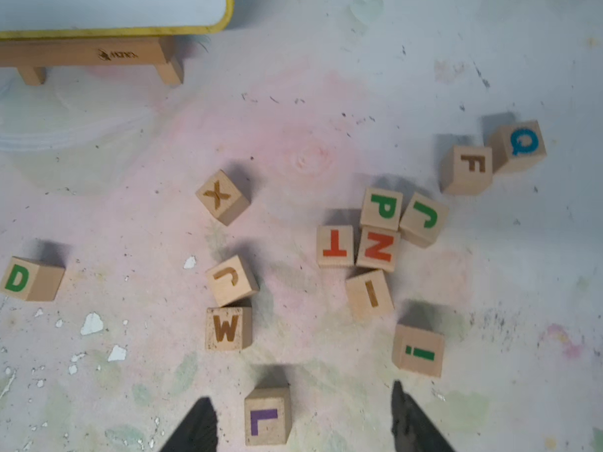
<question>Distance of the spot at (446,80) from the lens?</question>
<answer>Approximately 0.319 metres</answer>
<question>Can you estimate how far the spot at (71,10) is from the spot at (40,326)?</question>
<answer>Approximately 0.268 metres</answer>
<question>I need to know if the spot at (1,210) is closer than 0.16 metres to the camera. Reply YES or NO.</question>
<answer>NO</answer>
<question>What depth would a depth sensor at the camera report for the spot at (467,70)?</question>
<answer>Approximately 0.319 metres</answer>
<question>Checking: how far is the spot at (589,307) from my camera right now?</question>
<answer>Approximately 0.271 metres</answer>
<question>depth from camera for the spot at (107,62)</question>
<answer>Approximately 0.301 metres</answer>
